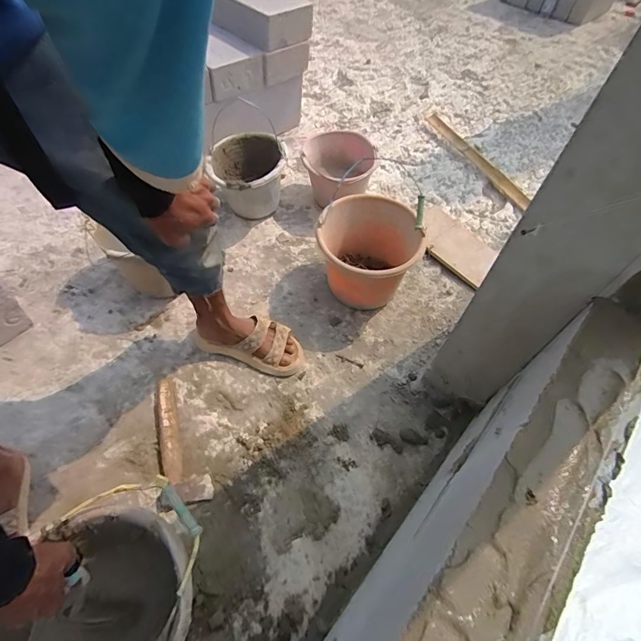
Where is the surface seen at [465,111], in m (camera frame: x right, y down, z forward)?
(0.629, -0.906, 1.731)

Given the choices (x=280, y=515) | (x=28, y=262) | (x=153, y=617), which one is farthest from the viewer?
(x=28, y=262)

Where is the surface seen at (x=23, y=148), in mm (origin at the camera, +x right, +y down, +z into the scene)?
(-332, -193, 447)

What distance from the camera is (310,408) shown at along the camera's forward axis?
883 millimetres

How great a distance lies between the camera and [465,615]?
0.329 meters

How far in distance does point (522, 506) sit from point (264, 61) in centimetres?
137.8

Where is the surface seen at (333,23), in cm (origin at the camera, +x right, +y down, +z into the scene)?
(7.2, -160.0, 215.4)

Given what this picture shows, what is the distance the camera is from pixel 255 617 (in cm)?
65.5

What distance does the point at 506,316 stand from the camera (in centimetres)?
65.2

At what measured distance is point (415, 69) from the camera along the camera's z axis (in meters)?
1.934

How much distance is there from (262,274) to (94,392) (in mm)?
495

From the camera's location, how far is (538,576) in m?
0.347

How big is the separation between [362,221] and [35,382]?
0.872 m

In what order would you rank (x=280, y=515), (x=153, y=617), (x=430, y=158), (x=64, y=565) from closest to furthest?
(x=64, y=565), (x=153, y=617), (x=280, y=515), (x=430, y=158)

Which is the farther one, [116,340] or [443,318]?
[443,318]

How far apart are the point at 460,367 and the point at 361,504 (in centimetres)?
33.2

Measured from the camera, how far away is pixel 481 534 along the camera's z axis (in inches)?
14.38

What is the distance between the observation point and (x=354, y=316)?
104.3 centimetres

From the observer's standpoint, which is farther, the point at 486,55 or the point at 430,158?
the point at 486,55

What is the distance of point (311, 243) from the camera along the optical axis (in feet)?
3.891

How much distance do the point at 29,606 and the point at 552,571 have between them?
0.523 metres

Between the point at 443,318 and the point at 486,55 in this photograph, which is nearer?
the point at 443,318

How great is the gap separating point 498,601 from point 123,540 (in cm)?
53.1
